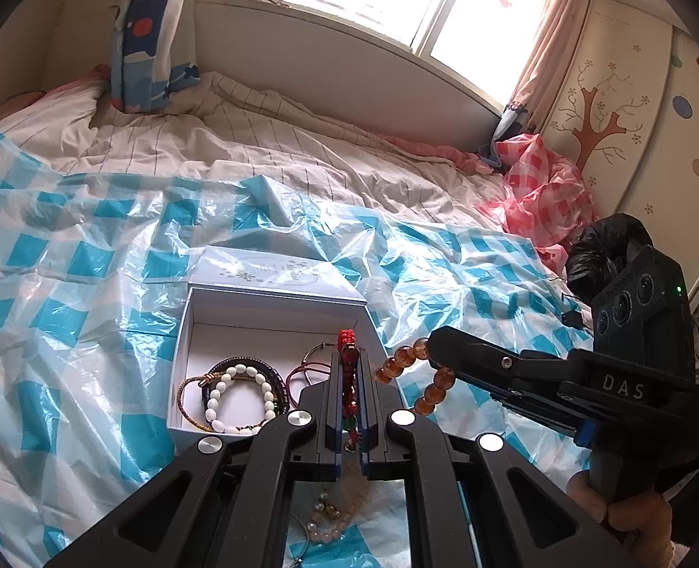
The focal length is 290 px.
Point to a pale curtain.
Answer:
[547,63]

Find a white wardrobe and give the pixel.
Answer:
[627, 101]

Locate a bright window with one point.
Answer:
(392,12)

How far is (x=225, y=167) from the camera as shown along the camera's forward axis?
458 mm

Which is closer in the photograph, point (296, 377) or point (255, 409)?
point (255, 409)

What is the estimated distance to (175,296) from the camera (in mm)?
261

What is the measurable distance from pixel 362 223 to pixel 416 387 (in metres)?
0.31

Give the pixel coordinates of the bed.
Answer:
(262,139)

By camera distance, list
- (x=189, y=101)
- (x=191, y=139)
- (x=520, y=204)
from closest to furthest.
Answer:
(x=191, y=139), (x=189, y=101), (x=520, y=204)

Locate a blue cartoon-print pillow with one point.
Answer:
(149, 49)

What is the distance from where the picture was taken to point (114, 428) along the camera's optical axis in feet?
0.44

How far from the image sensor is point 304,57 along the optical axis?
0.72m

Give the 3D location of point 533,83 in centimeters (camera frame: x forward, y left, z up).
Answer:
(88.2, -85.2, 92.9)

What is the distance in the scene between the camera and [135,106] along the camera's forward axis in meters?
0.47

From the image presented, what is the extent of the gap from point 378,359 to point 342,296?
0.247 ft

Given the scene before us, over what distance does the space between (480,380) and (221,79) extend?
0.96 m

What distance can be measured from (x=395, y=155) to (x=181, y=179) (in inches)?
29.84

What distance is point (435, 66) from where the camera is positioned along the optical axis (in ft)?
3.12

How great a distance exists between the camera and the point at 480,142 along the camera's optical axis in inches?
46.12

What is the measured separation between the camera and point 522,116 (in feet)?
3.24

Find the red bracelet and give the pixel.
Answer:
(348, 382)

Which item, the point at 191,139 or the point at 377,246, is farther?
the point at 191,139

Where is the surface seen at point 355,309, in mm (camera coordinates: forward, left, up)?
(298, -6, -26)
